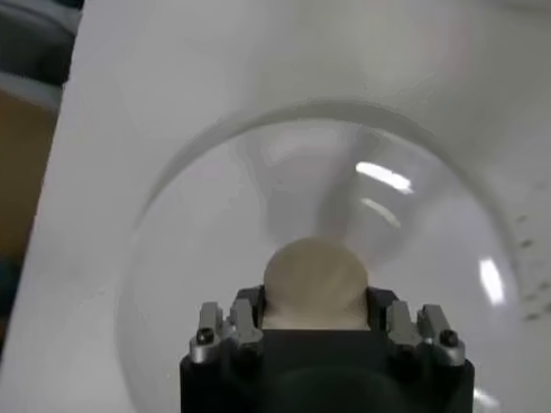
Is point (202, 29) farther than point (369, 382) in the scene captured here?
Yes

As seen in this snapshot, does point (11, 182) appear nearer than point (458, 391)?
No

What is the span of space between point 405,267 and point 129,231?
213 millimetres

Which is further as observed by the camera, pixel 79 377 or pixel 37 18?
pixel 37 18

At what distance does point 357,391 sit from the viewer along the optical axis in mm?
129

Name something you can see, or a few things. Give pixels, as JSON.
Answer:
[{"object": "bun", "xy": [314, 283]}]

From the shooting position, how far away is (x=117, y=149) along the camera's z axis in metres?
0.284

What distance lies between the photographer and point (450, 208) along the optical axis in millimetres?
270

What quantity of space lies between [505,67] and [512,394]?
259mm

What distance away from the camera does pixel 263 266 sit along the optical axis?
0.282m

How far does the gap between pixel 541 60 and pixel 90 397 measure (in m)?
0.441

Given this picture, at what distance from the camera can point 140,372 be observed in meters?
0.291

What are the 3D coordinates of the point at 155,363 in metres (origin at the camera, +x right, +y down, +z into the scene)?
(-0.093, 0.122, 0.290)

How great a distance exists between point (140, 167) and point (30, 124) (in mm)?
884

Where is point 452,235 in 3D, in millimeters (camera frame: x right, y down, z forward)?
(135, 22, 273)

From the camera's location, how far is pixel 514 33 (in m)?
0.274

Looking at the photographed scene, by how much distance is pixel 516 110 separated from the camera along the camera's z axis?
0.275 metres

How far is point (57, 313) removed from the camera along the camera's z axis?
292mm
